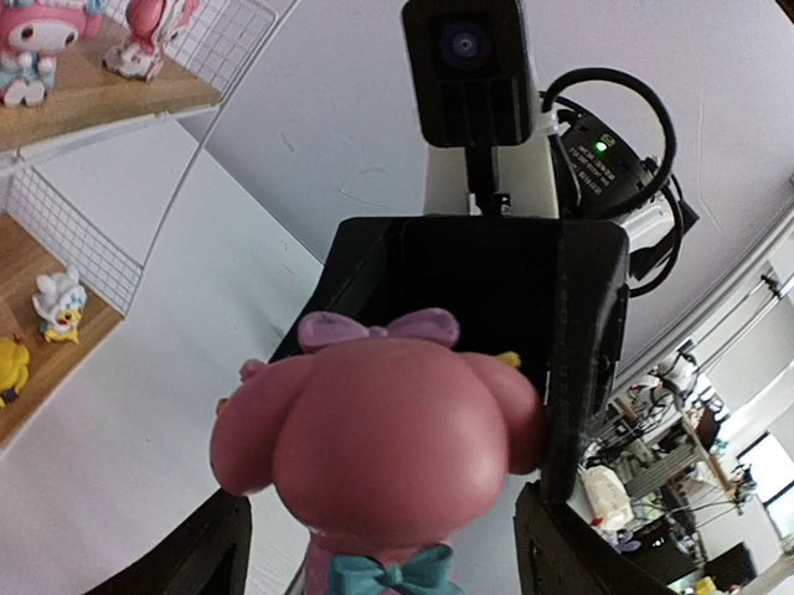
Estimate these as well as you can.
Counting items across the picture from one side, which side, left or right, should you count from for the pink-and-white toy at pixel (158, 21) to be counted after the pink toy at pixel (387, 436)?
right
Which direction would be a mistaken instruction for sliding from the pink toy at pixel (387, 436) over to the pink-and-white toy at pixel (158, 21) in this image, right or left?
right
To stretch a string straight from the camera to one object, which needs the shorter string, the pink toy at pixel (387, 436) or the pink-and-white toy at pixel (158, 21)?
the pink toy
In 'the pink toy at pixel (387, 436) is ___ the camera than the pink-and-white toy at pixel (158, 21)', which phrase, farther from or closer to, would make the sentence right?
closer to
